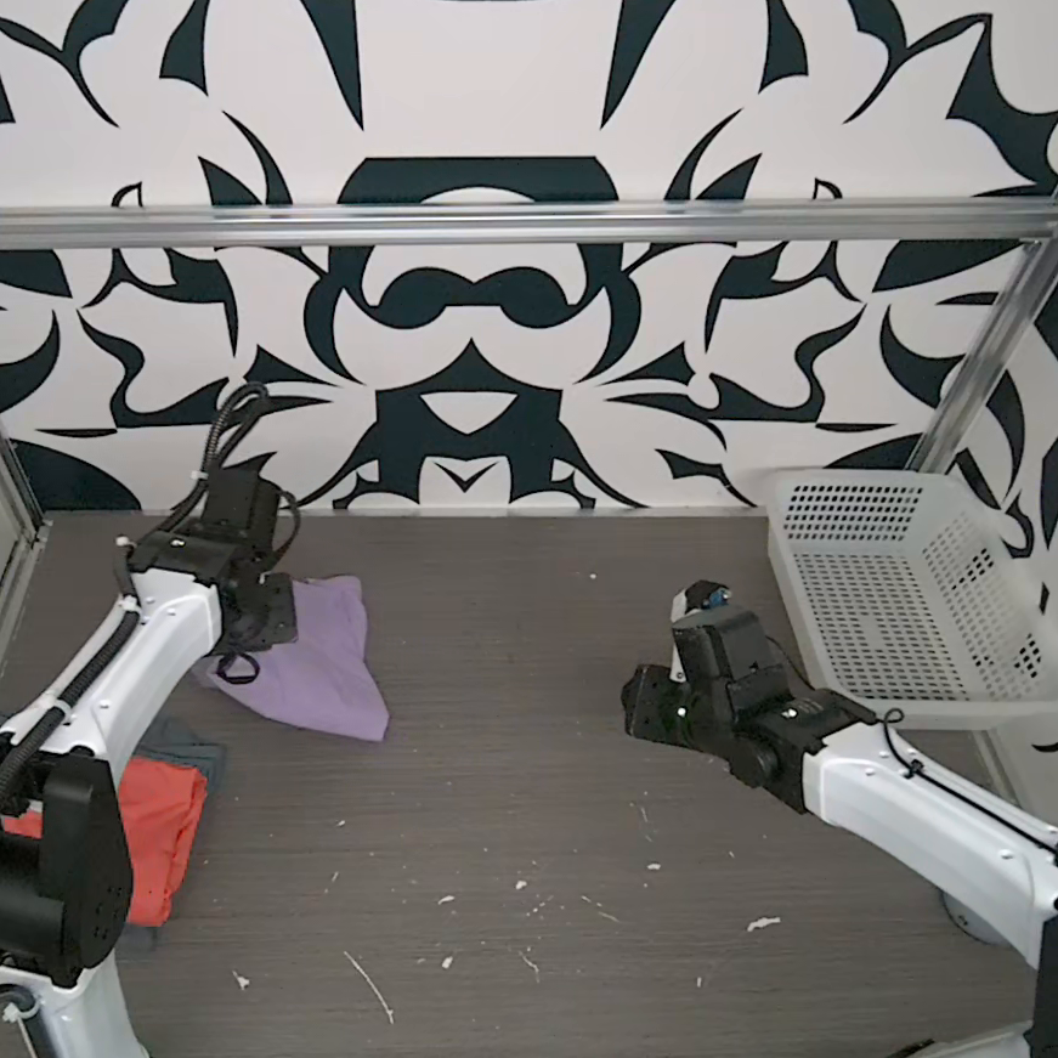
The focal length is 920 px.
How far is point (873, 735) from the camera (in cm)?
60.4
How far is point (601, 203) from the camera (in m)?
0.950
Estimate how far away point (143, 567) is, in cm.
64.5
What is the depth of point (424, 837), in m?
0.945
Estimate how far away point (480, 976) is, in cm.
86.0
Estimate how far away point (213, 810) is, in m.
0.970
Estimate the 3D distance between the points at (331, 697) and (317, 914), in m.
0.217
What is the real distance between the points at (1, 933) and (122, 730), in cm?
12.5
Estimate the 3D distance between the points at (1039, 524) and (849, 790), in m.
0.623
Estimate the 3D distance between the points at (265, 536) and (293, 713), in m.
0.241
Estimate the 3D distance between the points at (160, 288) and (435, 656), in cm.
51.7
